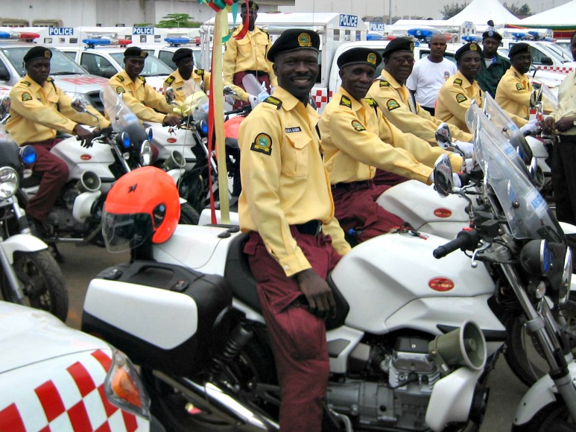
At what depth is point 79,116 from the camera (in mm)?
6208

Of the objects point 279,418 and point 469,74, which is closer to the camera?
point 279,418

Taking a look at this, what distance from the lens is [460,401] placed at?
2558 millimetres

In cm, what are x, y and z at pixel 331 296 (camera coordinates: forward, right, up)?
(271, 16, -29)

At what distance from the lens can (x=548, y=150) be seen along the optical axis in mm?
6285

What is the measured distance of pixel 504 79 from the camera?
636 cm

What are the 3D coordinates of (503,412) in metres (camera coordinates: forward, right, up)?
(3.56, 1.02, -0.93)

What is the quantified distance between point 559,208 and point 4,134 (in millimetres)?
3960

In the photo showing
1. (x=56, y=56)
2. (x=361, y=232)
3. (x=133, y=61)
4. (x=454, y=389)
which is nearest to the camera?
(x=454, y=389)

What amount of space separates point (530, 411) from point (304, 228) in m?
1.08

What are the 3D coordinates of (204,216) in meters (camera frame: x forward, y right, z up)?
(3.76, -0.43, 0.00)

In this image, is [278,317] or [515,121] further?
[515,121]

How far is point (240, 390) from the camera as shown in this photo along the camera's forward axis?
2941 mm

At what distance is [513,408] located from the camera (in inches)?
141

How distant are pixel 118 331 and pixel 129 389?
724 millimetres

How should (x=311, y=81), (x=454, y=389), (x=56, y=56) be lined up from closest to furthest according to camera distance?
1. (x=454, y=389)
2. (x=311, y=81)
3. (x=56, y=56)

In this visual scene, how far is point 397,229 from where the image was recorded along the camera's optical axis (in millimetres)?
3045

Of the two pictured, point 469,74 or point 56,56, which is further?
point 56,56

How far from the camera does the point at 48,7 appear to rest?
5.98 metres

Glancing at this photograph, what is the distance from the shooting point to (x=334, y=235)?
11.2 feet

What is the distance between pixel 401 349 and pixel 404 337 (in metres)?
0.07

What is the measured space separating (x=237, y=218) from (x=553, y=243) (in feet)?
5.16

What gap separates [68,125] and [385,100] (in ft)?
8.03
